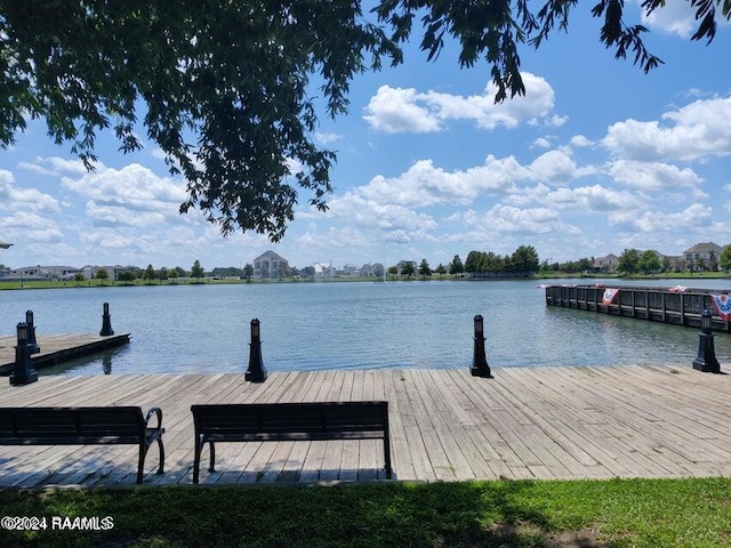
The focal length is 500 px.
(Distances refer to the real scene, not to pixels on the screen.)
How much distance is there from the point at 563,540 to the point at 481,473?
6.31 feet

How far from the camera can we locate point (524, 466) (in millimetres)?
5848

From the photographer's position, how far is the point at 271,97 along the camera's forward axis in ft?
14.7

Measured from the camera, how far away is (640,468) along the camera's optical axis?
5715 mm

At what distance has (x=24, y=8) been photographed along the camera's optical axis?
4191 millimetres

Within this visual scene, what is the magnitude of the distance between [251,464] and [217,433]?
98cm

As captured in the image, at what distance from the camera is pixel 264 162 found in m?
4.66

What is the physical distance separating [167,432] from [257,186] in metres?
4.60

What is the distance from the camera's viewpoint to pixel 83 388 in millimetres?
11266

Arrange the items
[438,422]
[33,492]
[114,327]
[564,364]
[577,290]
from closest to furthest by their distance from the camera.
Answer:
[33,492]
[438,422]
[564,364]
[114,327]
[577,290]

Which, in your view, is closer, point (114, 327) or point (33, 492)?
point (33, 492)

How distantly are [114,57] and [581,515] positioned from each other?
5675 mm

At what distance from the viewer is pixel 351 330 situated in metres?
32.8

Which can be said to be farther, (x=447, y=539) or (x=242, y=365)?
(x=242, y=365)

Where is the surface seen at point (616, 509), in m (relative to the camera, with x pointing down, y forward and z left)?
(2.00, 4.27, -2.13)

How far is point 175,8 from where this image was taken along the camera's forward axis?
4.00 m

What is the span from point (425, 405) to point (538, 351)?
16161 millimetres

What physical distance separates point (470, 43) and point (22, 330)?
40.2ft

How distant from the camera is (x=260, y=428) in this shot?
5.31 m

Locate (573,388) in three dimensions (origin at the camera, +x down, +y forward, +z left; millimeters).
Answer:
(2322, 10195, -4216)

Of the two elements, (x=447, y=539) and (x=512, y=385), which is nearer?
(x=447, y=539)

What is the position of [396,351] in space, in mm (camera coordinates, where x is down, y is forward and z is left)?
(3587, 23453, -1461)

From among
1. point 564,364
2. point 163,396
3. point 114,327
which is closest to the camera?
point 163,396
